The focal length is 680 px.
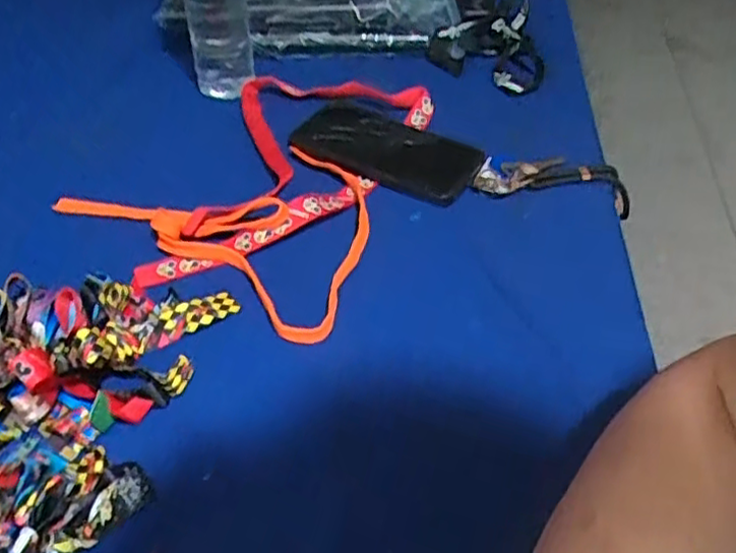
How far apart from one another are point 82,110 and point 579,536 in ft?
2.252

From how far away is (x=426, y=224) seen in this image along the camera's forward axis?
55.3 centimetres

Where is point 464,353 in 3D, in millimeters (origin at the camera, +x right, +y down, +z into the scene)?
(67, 54, 474)

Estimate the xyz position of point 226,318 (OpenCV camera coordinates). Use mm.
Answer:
(-98, 29, 471)

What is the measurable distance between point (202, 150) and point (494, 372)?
0.436m

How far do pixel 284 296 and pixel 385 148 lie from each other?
218 mm

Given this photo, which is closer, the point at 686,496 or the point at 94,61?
the point at 686,496

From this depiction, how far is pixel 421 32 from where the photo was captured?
0.729 meters

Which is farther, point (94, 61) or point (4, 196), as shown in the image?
point (4, 196)

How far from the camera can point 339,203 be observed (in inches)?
21.52

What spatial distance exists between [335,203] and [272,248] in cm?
6.3

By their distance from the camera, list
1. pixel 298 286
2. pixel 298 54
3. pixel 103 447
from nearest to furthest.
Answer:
1. pixel 103 447
2. pixel 298 286
3. pixel 298 54

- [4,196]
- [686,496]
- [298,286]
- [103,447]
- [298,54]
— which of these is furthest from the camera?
[4,196]

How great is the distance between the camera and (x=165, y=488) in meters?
0.398

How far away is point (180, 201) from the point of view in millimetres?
804

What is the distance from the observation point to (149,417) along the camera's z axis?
1.359ft

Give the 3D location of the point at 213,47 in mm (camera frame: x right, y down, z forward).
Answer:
(-147, -219, 649)

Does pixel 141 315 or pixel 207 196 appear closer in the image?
pixel 141 315

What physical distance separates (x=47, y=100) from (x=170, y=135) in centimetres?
15.0

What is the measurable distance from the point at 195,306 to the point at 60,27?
434 millimetres

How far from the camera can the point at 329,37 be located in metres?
0.720

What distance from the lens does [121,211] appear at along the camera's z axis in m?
0.542

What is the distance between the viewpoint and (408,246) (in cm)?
53.2
